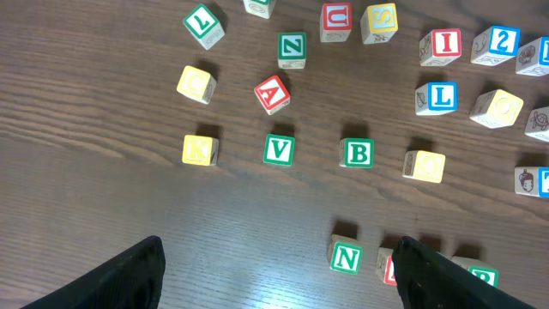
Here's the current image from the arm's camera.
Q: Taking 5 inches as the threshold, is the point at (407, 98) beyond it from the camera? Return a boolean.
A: True
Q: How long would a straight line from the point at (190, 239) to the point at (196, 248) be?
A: Approximately 0.5 inches.
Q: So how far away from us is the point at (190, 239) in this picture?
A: It's 12.8 inches away.
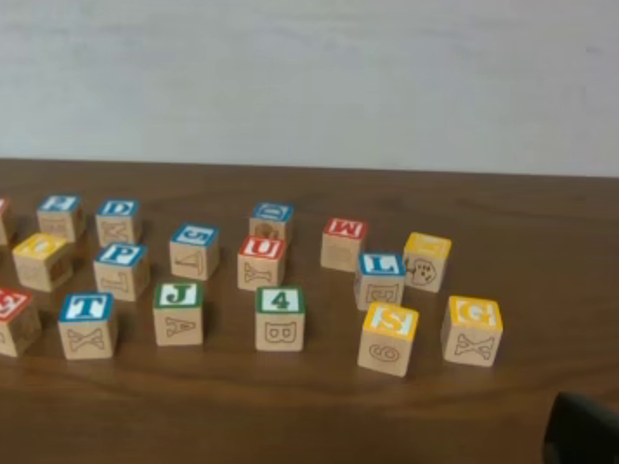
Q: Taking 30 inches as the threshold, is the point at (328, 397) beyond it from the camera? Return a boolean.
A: False
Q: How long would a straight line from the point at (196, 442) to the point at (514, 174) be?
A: Approximately 18.8 inches.
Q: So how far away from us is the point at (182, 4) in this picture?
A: It's 21.3 inches away.
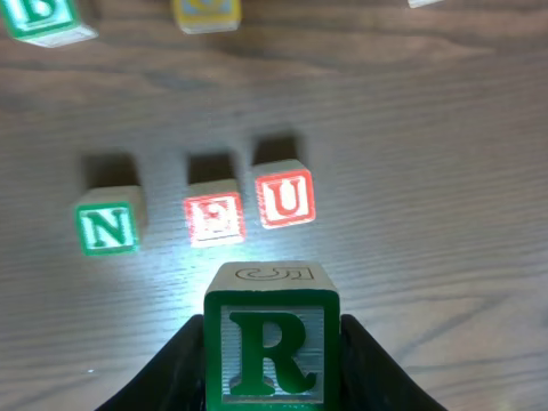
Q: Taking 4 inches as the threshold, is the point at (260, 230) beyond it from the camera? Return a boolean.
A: True
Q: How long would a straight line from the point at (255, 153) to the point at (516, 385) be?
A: Approximately 12.2 inches.
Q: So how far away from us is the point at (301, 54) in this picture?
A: It's 8.4 inches away.
